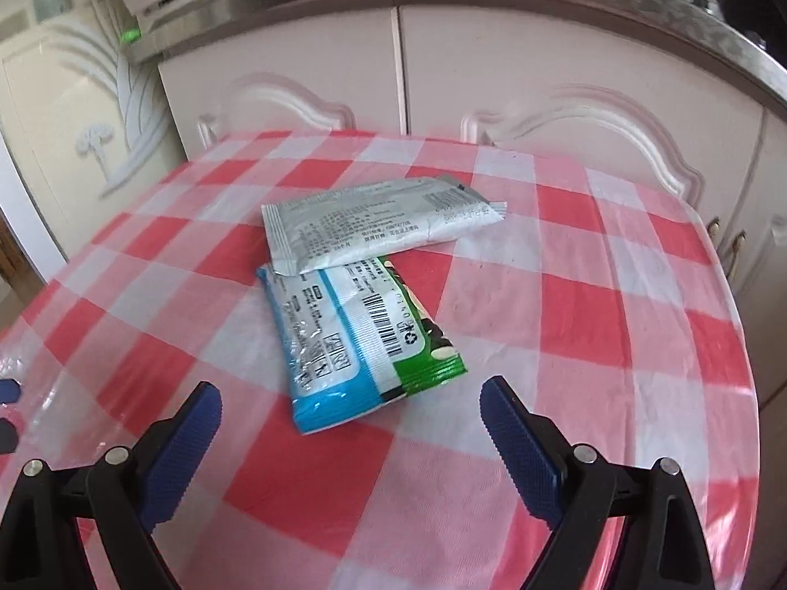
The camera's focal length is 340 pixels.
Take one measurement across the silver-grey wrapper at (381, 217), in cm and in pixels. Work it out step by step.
Real span ~ 14.1 cm
Endpoints: (267, 243), (481, 195)
Apparent span = sqrt((481 - 267)**2 + (243 - 195)**2) = 219 px
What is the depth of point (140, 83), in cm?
44.7
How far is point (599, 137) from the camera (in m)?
0.264
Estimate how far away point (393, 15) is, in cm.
26.9
